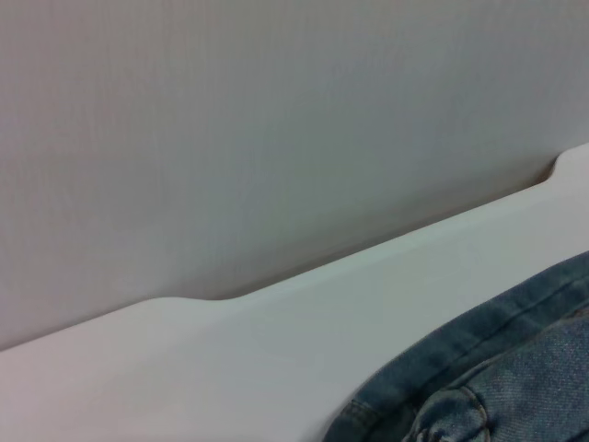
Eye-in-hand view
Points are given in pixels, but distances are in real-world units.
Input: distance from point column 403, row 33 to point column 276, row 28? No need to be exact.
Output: 87 mm
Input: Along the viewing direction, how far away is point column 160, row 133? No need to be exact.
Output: 296 mm
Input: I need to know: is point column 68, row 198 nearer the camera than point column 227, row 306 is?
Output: Yes
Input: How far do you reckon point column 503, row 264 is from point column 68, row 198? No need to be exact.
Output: 298 mm
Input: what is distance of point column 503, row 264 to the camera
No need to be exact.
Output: 410 mm
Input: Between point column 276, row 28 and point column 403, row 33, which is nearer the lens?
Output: Point column 276, row 28
